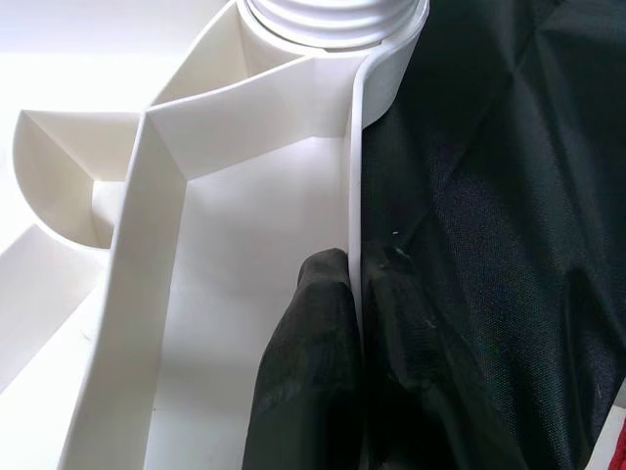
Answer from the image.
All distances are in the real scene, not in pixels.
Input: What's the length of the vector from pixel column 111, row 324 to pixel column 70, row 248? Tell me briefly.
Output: About 3.2 centimetres, straight-line.
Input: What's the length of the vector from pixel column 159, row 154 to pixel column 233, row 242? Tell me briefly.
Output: About 4.2 centimetres, straight-line.
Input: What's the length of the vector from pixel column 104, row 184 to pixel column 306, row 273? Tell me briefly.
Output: About 10.1 centimetres, straight-line.
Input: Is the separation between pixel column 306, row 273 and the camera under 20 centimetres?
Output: Yes
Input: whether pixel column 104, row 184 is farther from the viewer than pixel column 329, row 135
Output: No
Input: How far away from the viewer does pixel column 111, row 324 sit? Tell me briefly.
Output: Estimated at 11.4 centimetres.
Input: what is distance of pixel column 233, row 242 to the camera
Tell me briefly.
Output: Roughly 14.7 centimetres from the viewpoint.
